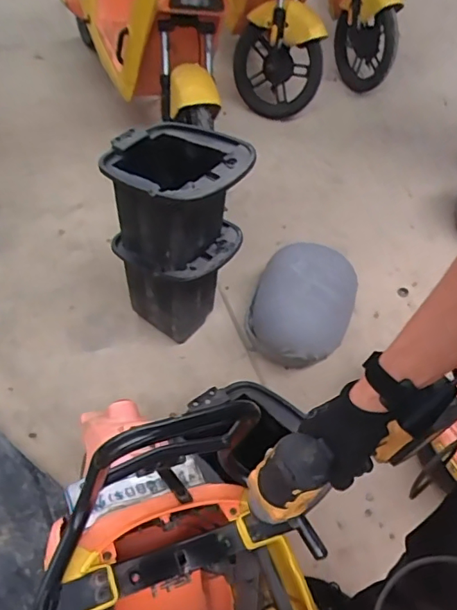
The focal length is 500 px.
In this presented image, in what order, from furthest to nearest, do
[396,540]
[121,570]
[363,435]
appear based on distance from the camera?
[396,540]
[121,570]
[363,435]

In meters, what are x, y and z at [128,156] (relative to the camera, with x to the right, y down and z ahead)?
(-0.218, -0.324, 1.130)

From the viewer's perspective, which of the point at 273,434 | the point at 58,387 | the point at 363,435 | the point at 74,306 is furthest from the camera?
the point at 74,306

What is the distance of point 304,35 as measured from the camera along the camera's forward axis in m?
1.951

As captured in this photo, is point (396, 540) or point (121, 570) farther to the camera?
point (396, 540)

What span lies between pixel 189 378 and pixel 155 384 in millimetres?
96

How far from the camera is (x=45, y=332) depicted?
60.71 inches

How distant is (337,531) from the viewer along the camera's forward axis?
1.163m

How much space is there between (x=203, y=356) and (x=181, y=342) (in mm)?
78

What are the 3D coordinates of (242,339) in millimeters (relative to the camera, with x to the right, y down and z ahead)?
(46, 110, 1544)

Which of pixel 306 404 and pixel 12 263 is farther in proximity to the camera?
pixel 12 263

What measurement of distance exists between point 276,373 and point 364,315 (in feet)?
1.226

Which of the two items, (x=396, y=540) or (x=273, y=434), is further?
(x=396, y=540)

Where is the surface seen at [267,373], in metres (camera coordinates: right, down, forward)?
(0.114, 0.202, 1.442)

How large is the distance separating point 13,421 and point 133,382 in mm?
316

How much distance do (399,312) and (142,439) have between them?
1.304m

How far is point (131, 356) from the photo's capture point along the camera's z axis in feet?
4.789

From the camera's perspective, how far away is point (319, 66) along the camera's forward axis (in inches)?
77.82

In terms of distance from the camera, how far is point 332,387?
4.628 ft

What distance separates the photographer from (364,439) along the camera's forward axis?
19.24 inches

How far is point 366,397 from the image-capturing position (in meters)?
0.479

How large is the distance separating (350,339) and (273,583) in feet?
3.333

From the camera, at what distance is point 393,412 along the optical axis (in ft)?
1.581
